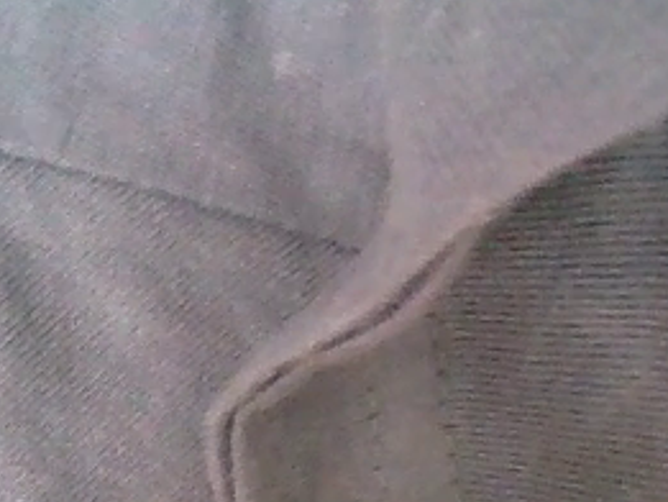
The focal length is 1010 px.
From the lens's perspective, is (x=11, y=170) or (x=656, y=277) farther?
(x=11, y=170)

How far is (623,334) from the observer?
72 mm

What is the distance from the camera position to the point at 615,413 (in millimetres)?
73

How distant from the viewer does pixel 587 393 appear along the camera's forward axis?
7.5 cm

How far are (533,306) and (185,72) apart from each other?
0.120 ft

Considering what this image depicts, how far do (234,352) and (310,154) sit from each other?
1.9 cm

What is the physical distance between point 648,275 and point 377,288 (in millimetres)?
22

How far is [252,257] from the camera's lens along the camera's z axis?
0.09 meters

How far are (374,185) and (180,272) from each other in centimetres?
1.9

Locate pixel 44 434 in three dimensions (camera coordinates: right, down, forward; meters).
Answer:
(-0.026, 0.017, 0.093)

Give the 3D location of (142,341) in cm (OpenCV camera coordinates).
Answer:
(-1.7, 0.8, 9.2)

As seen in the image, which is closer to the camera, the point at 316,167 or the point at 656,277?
the point at 656,277

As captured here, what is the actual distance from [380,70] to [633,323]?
0.108 ft

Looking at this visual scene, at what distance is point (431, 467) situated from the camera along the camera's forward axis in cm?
8.5

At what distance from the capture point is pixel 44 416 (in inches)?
3.65

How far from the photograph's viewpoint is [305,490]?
89 millimetres

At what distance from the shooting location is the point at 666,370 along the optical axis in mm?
70

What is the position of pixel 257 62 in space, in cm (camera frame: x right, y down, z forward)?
(-0.6, -1.6, 9.1)

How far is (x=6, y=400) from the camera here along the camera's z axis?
0.09 m

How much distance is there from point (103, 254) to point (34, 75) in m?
0.02
